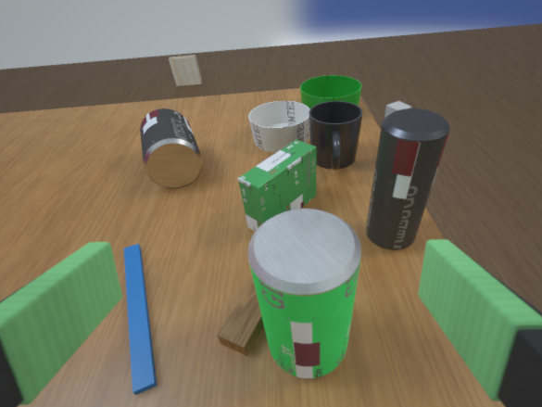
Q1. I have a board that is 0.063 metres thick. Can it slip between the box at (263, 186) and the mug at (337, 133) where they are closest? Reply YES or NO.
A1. NO

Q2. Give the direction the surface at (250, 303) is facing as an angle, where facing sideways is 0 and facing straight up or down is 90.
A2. approximately 90°

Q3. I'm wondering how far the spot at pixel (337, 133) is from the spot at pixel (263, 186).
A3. approximately 0.143 metres

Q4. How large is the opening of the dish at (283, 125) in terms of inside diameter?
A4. approximately 0.095 metres

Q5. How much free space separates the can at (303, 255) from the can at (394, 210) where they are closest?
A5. approximately 0.093 metres

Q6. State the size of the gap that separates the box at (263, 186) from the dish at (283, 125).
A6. approximately 0.092 metres

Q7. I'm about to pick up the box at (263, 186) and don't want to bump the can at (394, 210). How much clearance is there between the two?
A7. approximately 0.079 metres

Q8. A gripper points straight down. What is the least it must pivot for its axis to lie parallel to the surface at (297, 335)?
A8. approximately 0°

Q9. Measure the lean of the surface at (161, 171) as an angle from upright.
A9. approximately 0°

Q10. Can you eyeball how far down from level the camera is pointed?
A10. approximately 40°

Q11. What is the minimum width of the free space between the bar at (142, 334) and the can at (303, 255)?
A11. approximately 0.091 metres

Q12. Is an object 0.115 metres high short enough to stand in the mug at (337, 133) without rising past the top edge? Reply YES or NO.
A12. NO

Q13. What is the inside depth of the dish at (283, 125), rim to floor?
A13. approximately 0.038 metres

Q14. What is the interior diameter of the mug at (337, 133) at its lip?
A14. approximately 0.068 metres

